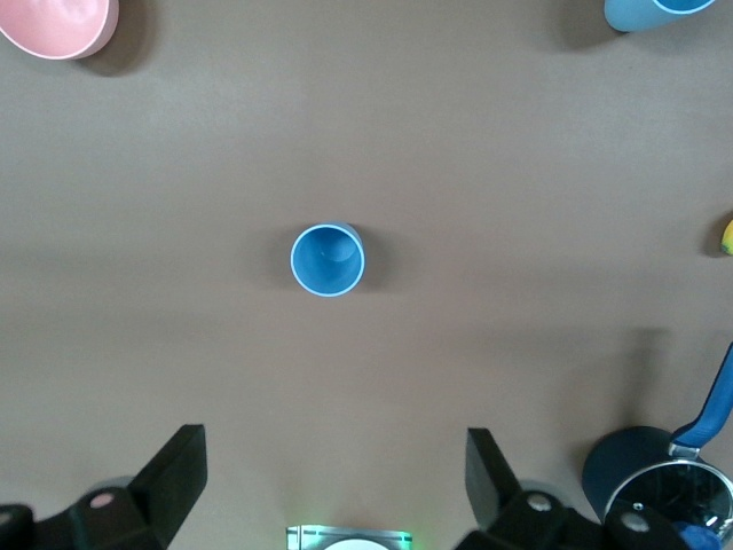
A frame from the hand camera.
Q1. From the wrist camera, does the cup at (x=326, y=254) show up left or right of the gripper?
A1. Left

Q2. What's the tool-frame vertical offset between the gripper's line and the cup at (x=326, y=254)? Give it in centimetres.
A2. 4.0 cm up

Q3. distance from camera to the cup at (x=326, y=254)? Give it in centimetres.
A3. 57.6 cm

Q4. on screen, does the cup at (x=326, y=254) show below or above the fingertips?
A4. Above

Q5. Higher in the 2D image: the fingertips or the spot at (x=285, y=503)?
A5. The fingertips

